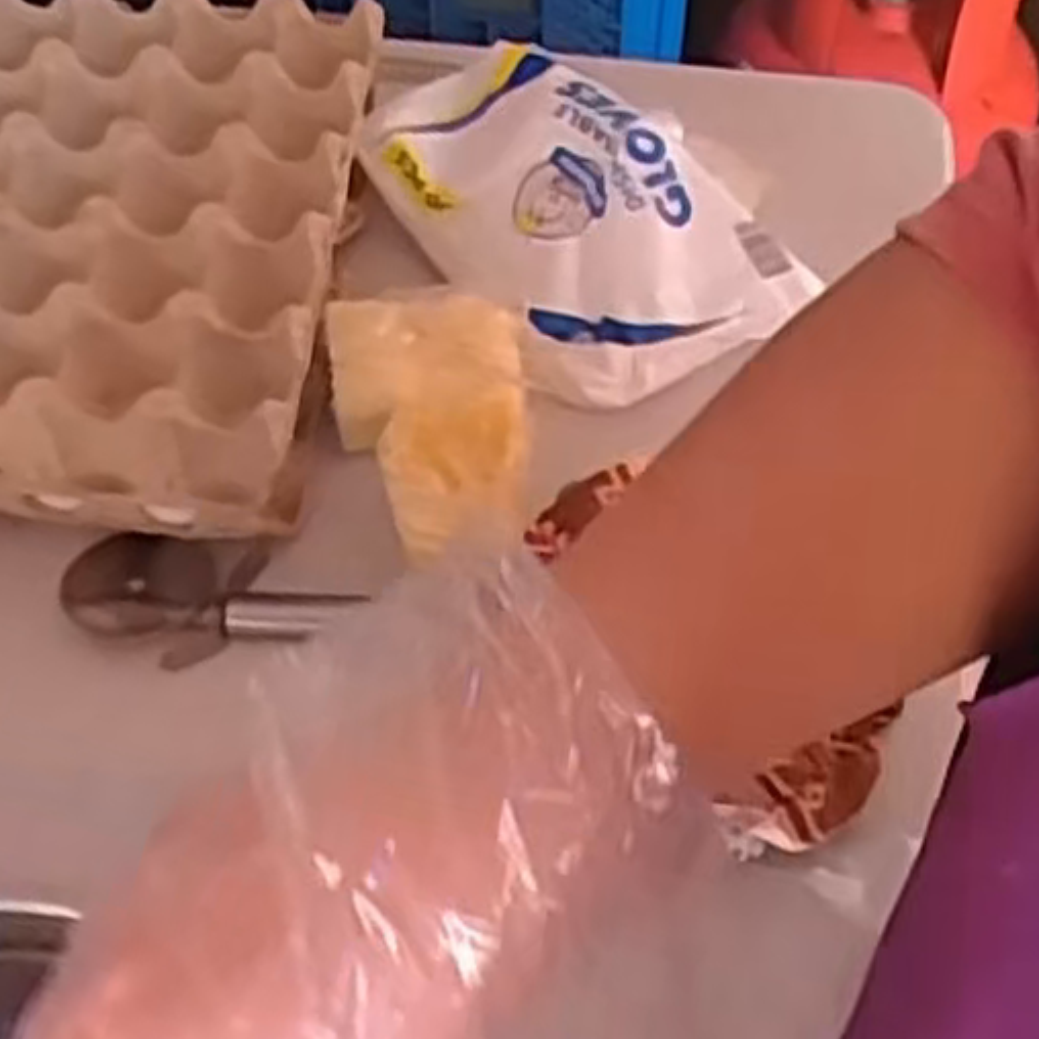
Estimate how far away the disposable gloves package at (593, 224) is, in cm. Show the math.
Edges: (459, 70), (705, 366)
Actual size ~ 18.5 cm
Apparent size = sqrt((705 - 459)**2 + (366 - 70)**2) = 385 px
Focal length ~ 1510 px
Distance = focal length * actual size / apparent size = 1510 * 18.5 / 385 = 72.6 cm
